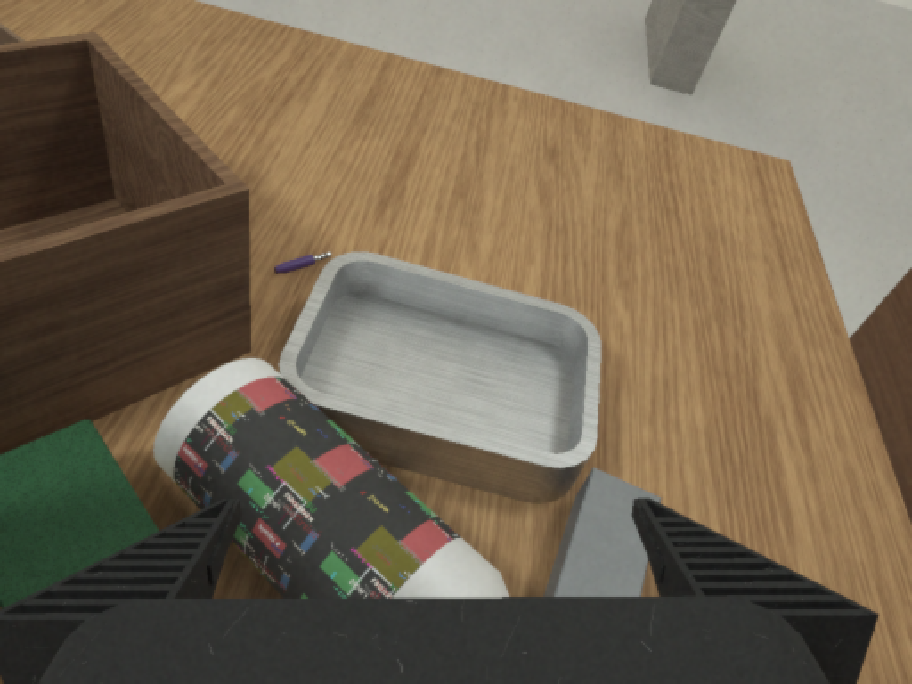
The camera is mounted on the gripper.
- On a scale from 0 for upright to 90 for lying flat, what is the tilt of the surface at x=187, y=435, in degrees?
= 42
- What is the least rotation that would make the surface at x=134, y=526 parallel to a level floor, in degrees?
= 0
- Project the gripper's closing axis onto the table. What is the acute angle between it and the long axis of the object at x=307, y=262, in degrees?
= 36
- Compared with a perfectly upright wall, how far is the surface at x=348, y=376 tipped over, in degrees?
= 90
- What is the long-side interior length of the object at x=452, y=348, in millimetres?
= 159
